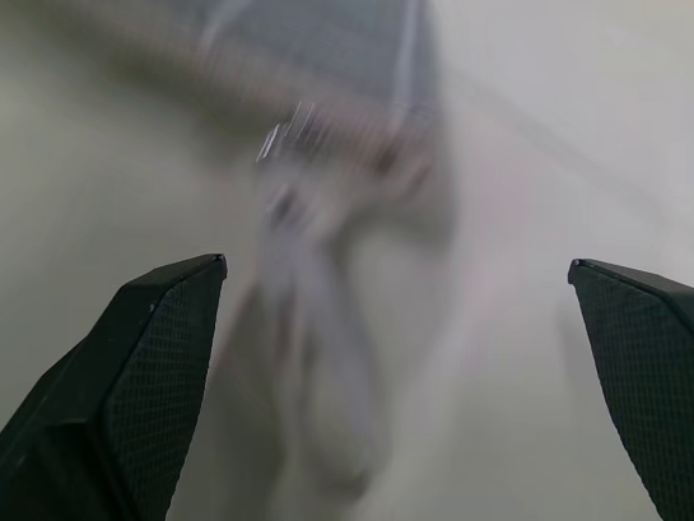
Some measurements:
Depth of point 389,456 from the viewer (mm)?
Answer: ~100 millimeters
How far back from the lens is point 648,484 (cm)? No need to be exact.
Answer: ~8 centimeters
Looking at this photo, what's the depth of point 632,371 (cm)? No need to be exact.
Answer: ~8 centimeters
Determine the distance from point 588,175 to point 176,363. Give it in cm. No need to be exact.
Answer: ~16 centimeters
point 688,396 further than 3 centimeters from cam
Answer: yes
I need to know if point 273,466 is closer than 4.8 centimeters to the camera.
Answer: no
